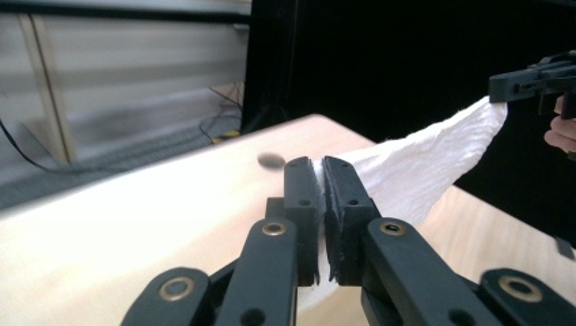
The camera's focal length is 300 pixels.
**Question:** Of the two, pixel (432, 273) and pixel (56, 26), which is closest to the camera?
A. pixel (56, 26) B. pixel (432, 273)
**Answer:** B. pixel (432, 273)

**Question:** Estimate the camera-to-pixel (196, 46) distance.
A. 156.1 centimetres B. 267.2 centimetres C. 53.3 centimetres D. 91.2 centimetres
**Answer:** A. 156.1 centimetres

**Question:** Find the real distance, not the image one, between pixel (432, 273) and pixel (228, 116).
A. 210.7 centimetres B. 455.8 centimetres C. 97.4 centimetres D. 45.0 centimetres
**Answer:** A. 210.7 centimetres

